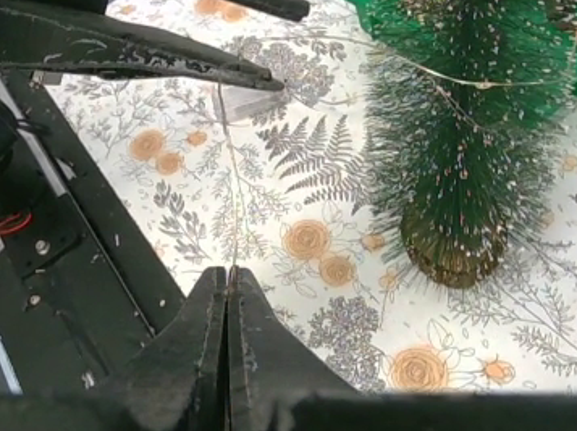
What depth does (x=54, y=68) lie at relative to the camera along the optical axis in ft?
0.55

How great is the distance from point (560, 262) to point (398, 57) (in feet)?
0.73

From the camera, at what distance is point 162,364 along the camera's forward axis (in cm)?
8.5

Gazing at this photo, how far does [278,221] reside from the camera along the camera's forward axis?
57.2 centimetres

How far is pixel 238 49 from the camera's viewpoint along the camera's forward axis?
0.71 m

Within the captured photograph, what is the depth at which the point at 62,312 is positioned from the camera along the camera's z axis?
1.856 feet

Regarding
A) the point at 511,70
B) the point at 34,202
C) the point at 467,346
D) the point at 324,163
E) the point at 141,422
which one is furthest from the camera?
the point at 34,202

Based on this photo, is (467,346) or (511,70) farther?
(467,346)

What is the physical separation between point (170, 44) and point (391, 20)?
0.22 m

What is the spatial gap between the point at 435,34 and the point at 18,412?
0.36 meters

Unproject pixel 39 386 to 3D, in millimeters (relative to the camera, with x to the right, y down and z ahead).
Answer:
(-215, 148, 532)

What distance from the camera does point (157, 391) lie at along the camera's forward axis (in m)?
0.07

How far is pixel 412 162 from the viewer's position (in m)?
0.42

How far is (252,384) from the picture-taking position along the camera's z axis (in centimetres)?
7.8

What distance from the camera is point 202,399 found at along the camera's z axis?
0.07 metres

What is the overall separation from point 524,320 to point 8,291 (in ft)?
1.49

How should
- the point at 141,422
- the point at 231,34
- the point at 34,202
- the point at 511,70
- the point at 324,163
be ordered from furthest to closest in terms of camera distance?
the point at 231,34 > the point at 34,202 > the point at 324,163 > the point at 511,70 > the point at 141,422

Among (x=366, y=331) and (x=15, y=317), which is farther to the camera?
(x=15, y=317)

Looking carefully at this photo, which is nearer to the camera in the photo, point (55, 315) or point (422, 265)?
point (422, 265)

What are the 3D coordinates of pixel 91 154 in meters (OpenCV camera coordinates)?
(-0.214, -0.067, 0.671)

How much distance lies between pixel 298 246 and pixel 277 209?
0.147ft

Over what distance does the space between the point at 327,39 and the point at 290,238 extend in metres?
0.24

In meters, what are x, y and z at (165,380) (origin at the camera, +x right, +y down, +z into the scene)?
(-0.016, 0.021, 0.080)
